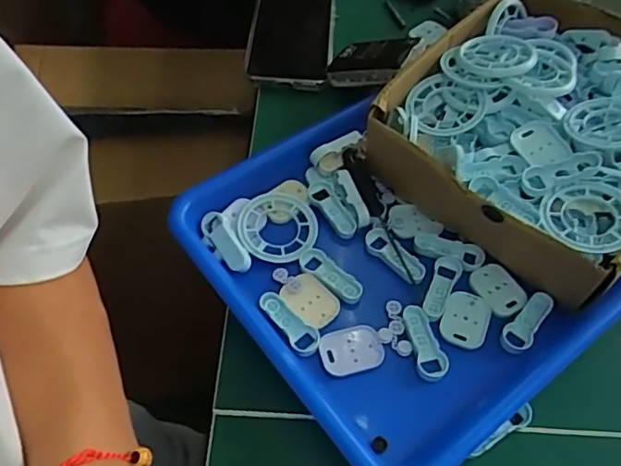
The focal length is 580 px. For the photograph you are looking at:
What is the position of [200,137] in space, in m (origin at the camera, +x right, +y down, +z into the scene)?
(-0.151, -0.131, 0.795)

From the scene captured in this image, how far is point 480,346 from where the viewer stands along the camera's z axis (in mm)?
378

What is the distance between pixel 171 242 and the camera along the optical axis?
2.283ft

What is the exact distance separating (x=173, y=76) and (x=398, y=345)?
631 mm

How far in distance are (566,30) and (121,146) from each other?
52.7cm

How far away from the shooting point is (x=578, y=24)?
440 millimetres

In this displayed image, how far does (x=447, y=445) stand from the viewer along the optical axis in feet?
1.074

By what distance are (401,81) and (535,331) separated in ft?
0.637

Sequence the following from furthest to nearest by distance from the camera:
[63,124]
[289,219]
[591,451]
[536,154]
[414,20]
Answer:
[414,20] → [289,219] → [536,154] → [591,451] → [63,124]

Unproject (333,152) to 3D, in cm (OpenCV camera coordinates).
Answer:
(1.8, -6.4, 45.7)

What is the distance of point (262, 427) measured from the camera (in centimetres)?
35.2

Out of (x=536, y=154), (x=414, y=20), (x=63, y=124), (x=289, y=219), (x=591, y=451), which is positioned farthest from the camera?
(x=414, y=20)

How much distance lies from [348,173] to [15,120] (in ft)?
0.838

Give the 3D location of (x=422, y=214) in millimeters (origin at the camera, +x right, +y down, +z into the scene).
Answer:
(84, -14, 435)

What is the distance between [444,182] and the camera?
38.0 centimetres

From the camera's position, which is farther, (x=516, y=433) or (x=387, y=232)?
(x=387, y=232)

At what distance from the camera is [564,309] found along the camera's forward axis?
38.3 centimetres

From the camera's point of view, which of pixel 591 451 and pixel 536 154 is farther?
pixel 536 154

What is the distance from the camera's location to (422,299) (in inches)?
15.39

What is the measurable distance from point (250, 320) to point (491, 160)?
193 mm

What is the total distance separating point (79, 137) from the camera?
10.70 inches

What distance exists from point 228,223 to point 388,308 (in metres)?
0.131

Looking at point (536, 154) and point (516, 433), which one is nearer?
point (516, 433)
